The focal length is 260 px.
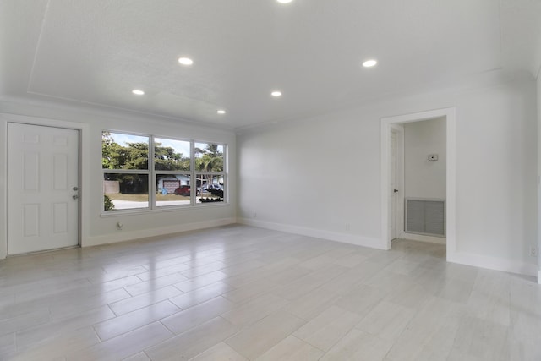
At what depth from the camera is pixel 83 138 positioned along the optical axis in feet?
15.5

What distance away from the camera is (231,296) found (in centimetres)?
270

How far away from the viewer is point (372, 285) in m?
2.96

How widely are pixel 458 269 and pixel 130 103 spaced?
18.3 ft

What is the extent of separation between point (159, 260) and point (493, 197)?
15.5ft

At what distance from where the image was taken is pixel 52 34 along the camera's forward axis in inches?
92.1

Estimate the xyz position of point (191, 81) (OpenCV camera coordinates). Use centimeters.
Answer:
(-106, -133, 353)

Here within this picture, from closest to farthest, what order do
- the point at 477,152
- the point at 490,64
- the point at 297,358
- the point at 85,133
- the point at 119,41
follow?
the point at 297,358 < the point at 119,41 < the point at 490,64 < the point at 477,152 < the point at 85,133

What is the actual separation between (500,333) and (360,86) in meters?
3.09

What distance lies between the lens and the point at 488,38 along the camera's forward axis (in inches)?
95.7

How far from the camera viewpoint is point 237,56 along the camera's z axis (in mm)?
2801

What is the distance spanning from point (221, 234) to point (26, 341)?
376 cm

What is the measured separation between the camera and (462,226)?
3.71 meters

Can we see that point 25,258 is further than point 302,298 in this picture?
Yes

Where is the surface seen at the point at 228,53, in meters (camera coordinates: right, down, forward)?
(-0.44, -1.33, 2.74)

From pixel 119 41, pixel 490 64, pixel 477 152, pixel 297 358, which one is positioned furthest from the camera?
pixel 477 152

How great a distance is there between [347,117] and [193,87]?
2.81 m

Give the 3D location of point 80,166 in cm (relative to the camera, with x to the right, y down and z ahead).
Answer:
(-344, -26, 476)

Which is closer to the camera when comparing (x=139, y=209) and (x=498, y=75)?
(x=498, y=75)

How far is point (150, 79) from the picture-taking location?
344 cm

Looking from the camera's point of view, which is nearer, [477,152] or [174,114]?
[477,152]

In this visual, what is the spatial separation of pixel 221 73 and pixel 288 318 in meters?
2.83

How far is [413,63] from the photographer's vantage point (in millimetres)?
2988
